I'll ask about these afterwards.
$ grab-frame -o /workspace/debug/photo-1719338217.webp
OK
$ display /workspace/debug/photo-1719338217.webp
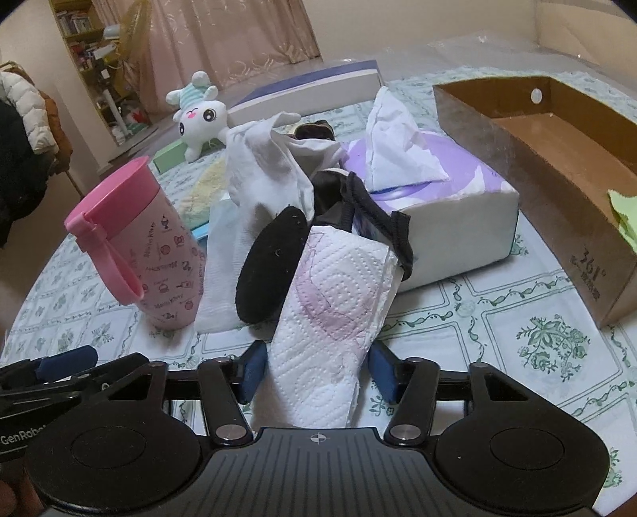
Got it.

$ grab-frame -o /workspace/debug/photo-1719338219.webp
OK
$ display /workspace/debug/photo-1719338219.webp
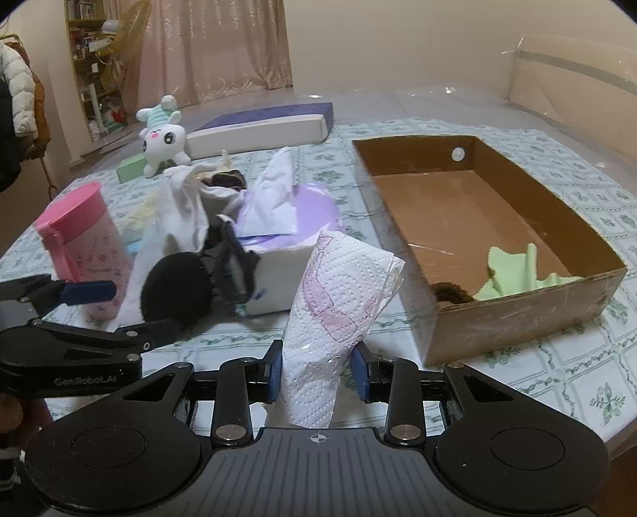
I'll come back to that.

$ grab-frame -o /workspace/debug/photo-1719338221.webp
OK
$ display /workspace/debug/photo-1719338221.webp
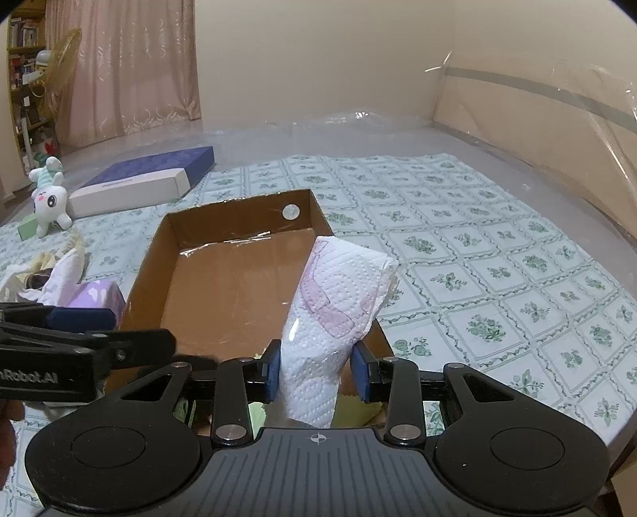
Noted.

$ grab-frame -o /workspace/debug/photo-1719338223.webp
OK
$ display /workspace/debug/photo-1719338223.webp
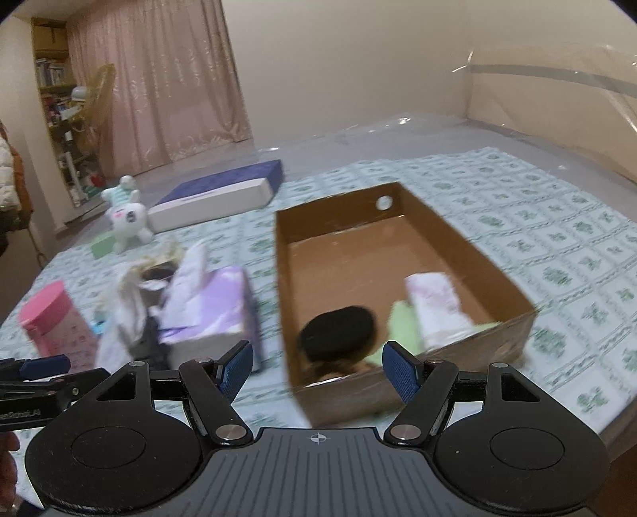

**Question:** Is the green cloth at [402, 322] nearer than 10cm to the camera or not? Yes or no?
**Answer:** no

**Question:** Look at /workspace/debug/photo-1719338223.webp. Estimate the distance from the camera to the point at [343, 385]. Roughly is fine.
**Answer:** Its depth is about 20cm.

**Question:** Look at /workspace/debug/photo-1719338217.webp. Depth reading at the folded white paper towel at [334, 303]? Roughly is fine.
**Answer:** 14cm or so.

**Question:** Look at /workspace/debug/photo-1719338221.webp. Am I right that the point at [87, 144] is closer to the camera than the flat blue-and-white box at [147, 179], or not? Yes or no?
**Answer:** no

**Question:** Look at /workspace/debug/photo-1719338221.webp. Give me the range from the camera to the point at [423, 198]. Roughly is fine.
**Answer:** 57cm, roughly.

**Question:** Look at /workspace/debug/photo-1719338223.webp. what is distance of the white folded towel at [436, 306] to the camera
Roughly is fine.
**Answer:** Roughly 28cm.

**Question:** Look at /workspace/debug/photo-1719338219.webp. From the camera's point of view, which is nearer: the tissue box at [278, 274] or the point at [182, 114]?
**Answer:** The tissue box at [278, 274], by the look of it.

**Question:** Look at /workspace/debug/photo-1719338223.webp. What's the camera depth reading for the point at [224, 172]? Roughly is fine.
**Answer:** Somewhere near 85cm.

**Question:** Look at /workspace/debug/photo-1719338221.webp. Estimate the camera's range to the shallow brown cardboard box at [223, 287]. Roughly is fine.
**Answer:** I'd estimate 35cm.

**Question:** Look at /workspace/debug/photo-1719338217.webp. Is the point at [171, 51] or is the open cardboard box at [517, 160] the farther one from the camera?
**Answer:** The point at [171, 51] is further away.

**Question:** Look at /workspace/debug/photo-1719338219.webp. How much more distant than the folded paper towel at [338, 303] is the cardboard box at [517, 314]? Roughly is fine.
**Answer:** That's about 3cm.

